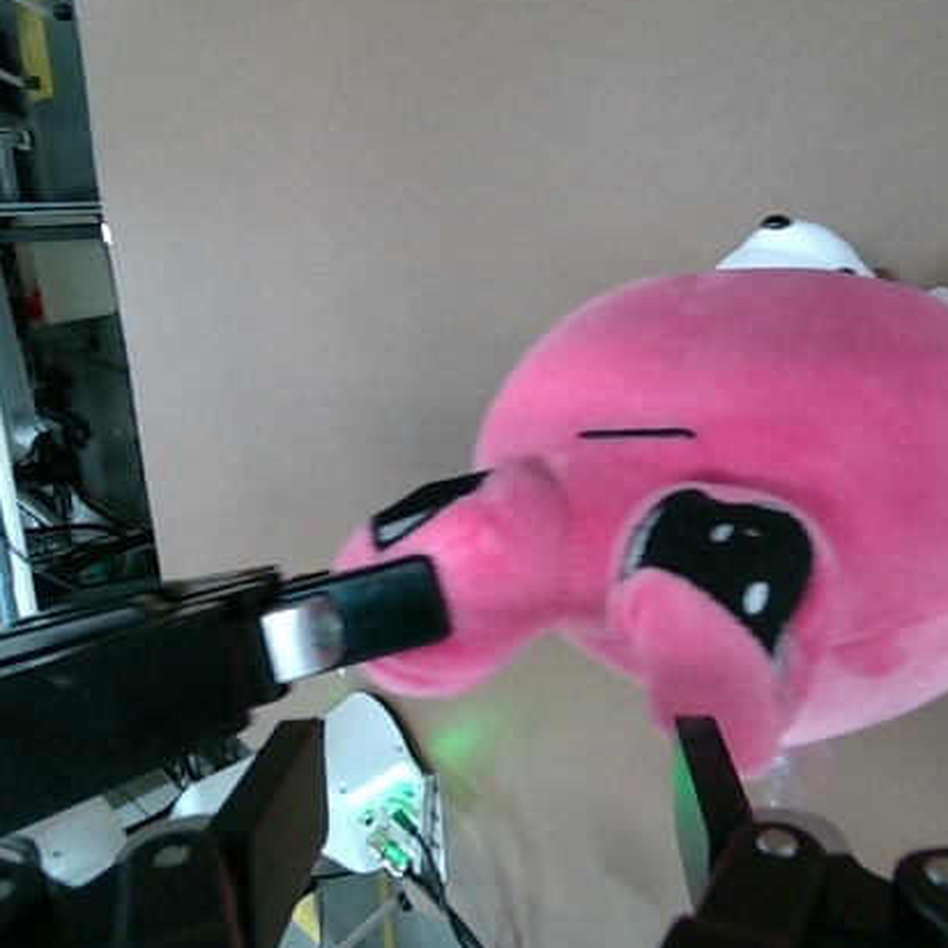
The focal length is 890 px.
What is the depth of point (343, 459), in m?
1.014
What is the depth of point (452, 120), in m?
0.769
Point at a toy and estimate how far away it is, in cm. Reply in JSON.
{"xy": [850, 449], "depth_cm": 19.4}
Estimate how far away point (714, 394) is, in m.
0.201
